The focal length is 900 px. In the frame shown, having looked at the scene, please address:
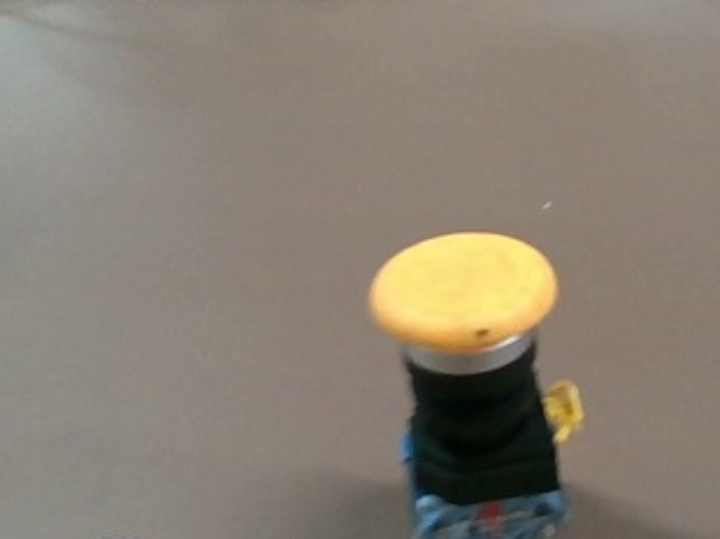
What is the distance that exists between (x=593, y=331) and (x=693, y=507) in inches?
3.07

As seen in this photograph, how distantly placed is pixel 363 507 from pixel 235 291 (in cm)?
12.3

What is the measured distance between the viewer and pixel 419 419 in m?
0.196

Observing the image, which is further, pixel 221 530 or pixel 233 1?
pixel 233 1

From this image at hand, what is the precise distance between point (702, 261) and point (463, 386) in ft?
0.523

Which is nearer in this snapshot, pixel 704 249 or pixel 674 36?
pixel 704 249

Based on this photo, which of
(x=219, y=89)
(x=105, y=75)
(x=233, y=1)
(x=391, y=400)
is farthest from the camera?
(x=233, y=1)

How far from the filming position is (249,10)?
0.652 meters

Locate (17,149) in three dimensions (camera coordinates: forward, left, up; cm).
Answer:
(49.2, 17.7, 6.3)

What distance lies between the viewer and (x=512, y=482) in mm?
192

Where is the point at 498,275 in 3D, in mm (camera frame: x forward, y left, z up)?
(181, -28, -1)

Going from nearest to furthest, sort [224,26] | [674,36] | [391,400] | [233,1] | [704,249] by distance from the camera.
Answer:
[391,400] < [704,249] < [674,36] < [224,26] < [233,1]

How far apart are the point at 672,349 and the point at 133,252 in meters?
0.218

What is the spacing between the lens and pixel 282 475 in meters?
0.253

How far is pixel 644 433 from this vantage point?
0.239 m

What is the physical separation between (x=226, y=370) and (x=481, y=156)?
16.2 centimetres

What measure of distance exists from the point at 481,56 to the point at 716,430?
0.314 metres

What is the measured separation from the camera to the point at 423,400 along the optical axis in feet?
0.616

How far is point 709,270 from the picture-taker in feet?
0.977

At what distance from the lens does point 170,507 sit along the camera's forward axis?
25.1 cm

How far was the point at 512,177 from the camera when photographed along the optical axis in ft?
1.237

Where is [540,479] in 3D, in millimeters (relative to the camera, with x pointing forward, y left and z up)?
(192, -39, -46)

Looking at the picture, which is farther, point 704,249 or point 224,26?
point 224,26
